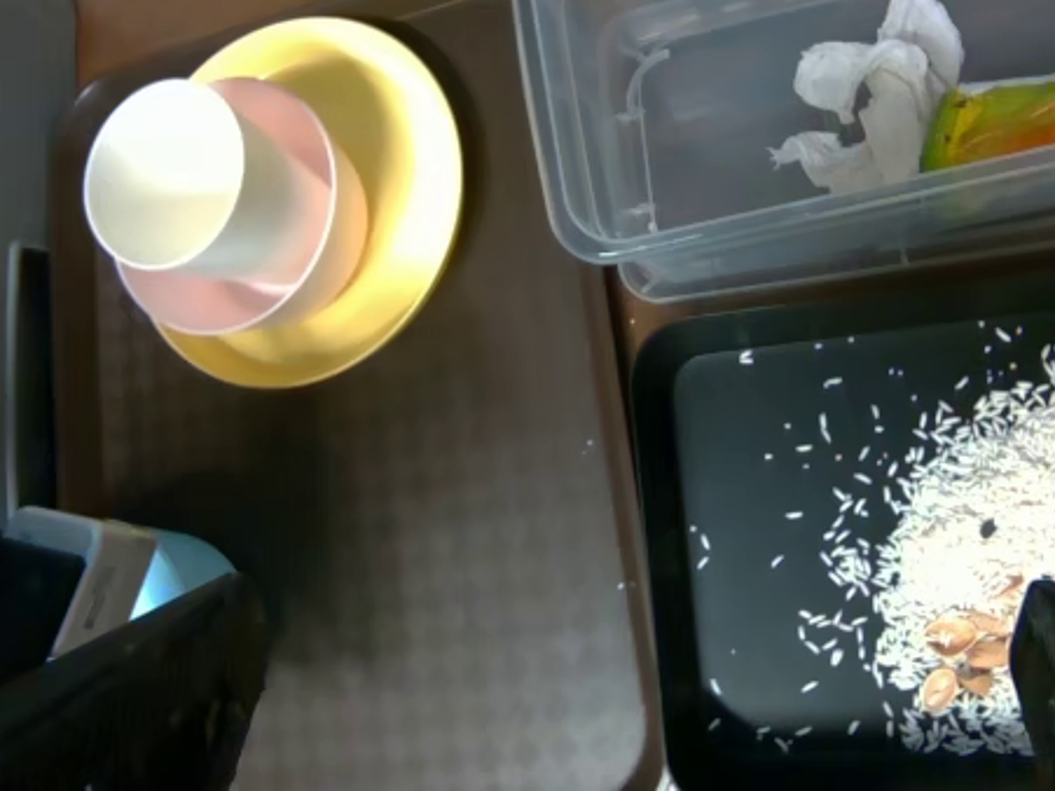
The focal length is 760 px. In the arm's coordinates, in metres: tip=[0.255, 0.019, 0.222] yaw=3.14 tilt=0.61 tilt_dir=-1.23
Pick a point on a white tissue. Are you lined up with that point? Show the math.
White tissue: pixel (904, 66)
Where the gripper would land if lowered straight down: (759, 529)
Offset right in the picture ≈ 0.061 m
Offset up in the picture ≈ 0.174 m
Picture right, in the arm's axes = (cos(yaw), sin(yaw)) = (cos(3.14), sin(3.14)) = (-1.000, 0.002)
Picture up, in the arm's axes = (-sin(yaw), cos(yaw)) = (-0.002, -1.000)
Move = offset right × picture right + offset up × picture up = 0.061 × (-1.000, 0.002) + 0.174 × (-0.002, -1.000) = (-0.061, -0.174) m
Goal = tip + move = (0.255, 0.019) + (-0.061, -0.174) = (0.194, -0.155) m
Length of the move = √((-0.061)² + (-0.174)²) = 0.184 m
Lined up (within 0.02 m)? 0.184 ≥ 0.02, so no
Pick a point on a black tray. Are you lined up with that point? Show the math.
Black tray: pixel (691, 384)
Where the gripper would land if lowered straight down: (759, 529)
Offset right in the picture ≈ -0.028 m
Offset up in the picture ≈ 0.060 m
Picture right, in the arm's axes = (cos(yaw), sin(yaw)) = (cos(3.14), sin(3.14)) = (-1.000, 0.002)
Picture up, in the arm's axes = (-sin(yaw), cos(yaw)) = (-0.002, -1.000)
Move = offset right × picture right + offset up × picture up = -0.028 × (-1.000, 0.002) + 0.060 × (-0.002, -1.000) = (0.028, -0.060) m
Goal = tip + move = (0.255, 0.019) + (0.028, -0.060) = (0.283, -0.041) m
Length of the move = √(0.028² + (-0.060)²) = 0.066 m
Lined up (within 0.02 m)? 0.066 ≥ 0.02, so no
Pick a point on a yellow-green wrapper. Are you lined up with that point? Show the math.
Yellow-green wrapper: pixel (1007, 115)
Where the gripper would land if lowered straight down: (759, 529)
Offset right in the picture ≈ 0.095 m
Offset up in the picture ≈ 0.151 m
Picture right, in the arm's axes = (cos(yaw), sin(yaw)) = (cos(3.14), sin(3.14)) = (-1.000, 0.002)
Picture up, in the arm's axes = (-sin(yaw), cos(yaw)) = (-0.002, -1.000)
Move = offset right × picture right + offset up × picture up = 0.095 × (-1.000, 0.002) + 0.151 × (-0.002, -1.000) = (-0.095, -0.151) m
Goal = tip + move = (0.255, 0.019) + (-0.095, -0.151) = (0.160, -0.132) m
Length of the move = √((-0.095)² + (-0.151)²) = 0.178 m
Lined up (within 0.02 m)? 0.178 ≥ 0.02, so no
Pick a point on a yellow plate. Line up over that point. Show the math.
Yellow plate: pixel (368, 87)
Where the gripper would land if lowered straight down: (759, 529)
Offset right in the picture ≈ -0.187 m
Offset up in the picture ≈ 0.212 m
Picture right, in the arm's axes = (cos(yaw), sin(yaw)) = (cos(3.14), sin(3.14)) = (-1.000, 0.002)
Picture up, in the arm's axes = (-sin(yaw), cos(yaw)) = (-0.002, -1.000)
Move = offset right × picture right + offset up × picture up = -0.187 × (-1.000, 0.002) + 0.212 × (-0.002, -1.000) = (0.187, -0.212) m
Goal = tip + move = (0.255, 0.019) + (0.187, -0.212) = (0.442, -0.193) m
Length of the move = √(0.187² + (-0.212)²) = 0.283 m
Lined up before moving (within 0.02 m)? 0.283 ≥ 0.02, so no
